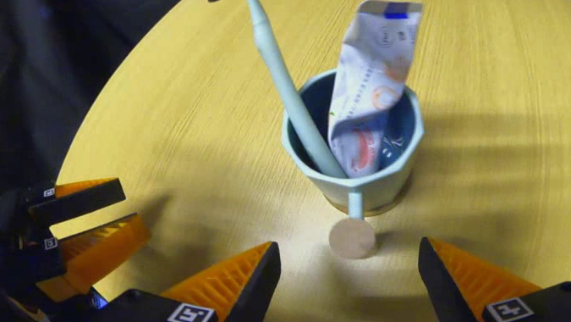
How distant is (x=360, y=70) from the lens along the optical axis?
124 millimetres

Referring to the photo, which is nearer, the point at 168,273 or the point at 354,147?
the point at 354,147

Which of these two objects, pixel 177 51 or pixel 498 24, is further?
pixel 177 51

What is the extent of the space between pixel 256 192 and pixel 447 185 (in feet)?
0.550

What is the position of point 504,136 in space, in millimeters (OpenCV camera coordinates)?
(192, -21, 182)

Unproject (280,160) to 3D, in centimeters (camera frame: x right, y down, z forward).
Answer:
(-0.5, 0.0, 25.4)

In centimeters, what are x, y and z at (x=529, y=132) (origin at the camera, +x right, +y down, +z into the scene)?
(22.0, -2.4, 17.2)

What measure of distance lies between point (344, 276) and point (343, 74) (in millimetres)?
168

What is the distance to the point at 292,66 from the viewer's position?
294 mm

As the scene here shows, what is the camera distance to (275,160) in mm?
255

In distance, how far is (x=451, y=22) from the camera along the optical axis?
0.244 meters

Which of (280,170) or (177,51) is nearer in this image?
(280,170)

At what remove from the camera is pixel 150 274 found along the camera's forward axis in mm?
259

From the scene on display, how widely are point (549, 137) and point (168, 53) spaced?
54.4 centimetres

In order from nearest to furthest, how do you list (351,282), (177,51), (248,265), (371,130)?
1. (248,265)
2. (371,130)
3. (351,282)
4. (177,51)

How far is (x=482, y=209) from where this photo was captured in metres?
0.171

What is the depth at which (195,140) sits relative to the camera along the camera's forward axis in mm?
302

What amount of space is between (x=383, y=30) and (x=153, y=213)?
30.4 centimetres

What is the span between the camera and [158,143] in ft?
1.063

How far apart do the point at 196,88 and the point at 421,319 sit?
1.232 feet

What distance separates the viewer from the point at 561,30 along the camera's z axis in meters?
0.179

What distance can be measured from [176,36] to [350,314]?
0.518 metres

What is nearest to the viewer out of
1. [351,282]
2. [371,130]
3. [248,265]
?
[248,265]
